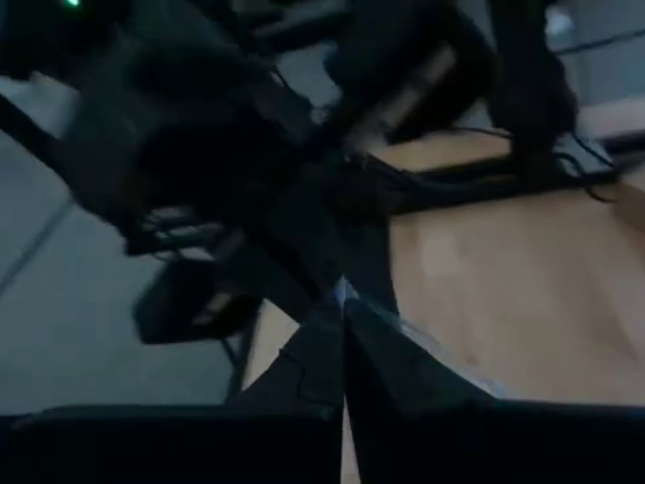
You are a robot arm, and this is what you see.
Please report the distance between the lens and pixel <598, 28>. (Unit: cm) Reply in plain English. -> Pixel <598, 28> is at a depth of 241cm.
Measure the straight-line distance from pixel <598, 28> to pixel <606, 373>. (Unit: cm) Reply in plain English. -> distance from pixel <598, 28> to pixel <606, 373> is roughly 267cm
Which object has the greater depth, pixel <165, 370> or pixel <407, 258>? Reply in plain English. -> Out of pixel <165, 370> and pixel <407, 258>, the one further from the camera is pixel <165, 370>.
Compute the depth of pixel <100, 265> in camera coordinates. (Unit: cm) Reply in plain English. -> The range from the camera to pixel <100, 265> is 197cm.
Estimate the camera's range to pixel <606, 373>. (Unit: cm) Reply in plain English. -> Seen from the camera, pixel <606, 373> lies at a depth of 39cm.
